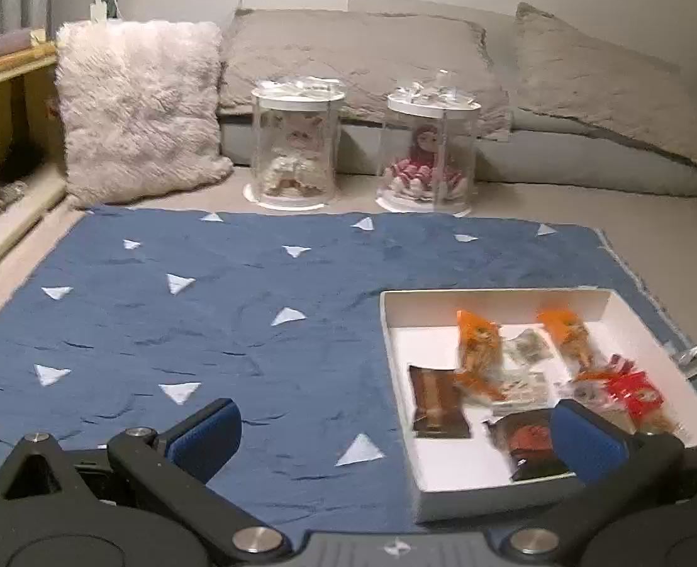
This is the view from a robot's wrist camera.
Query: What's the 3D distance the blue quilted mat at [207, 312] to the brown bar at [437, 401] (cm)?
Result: 30.4 cm
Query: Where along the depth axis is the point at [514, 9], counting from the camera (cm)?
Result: 119.7 cm
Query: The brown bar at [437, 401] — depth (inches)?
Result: 17.4 in
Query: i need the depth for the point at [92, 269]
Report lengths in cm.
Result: 60.9 cm
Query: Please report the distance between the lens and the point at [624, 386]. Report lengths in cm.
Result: 44.3 cm
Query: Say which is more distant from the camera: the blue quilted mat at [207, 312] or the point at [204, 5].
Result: the point at [204, 5]
